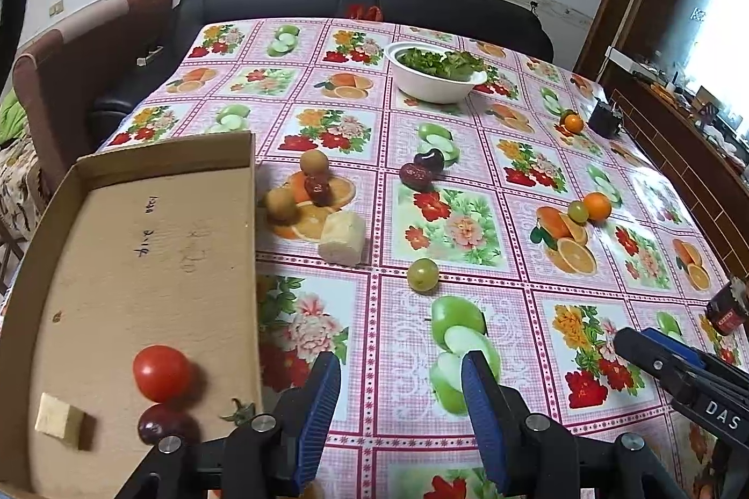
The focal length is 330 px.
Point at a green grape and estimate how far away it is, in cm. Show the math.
Location: (422, 275)
Edge pixels: (423, 259), (423, 294)
Apparent size = 294 - 259 = 35 px
Actual size ≈ 2.5 cm
Distance = focal length × actual size / apparent size = 330 × 2.5 / 35 = 23.6 cm
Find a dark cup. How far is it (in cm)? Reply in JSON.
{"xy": [605, 119], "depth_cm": 48.2}
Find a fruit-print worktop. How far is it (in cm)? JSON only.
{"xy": [524, 266], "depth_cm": 27.3}
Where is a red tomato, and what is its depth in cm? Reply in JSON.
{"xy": [161, 373], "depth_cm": 13.4}
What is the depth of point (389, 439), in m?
0.172
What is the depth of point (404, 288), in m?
0.238
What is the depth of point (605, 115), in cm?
47.6
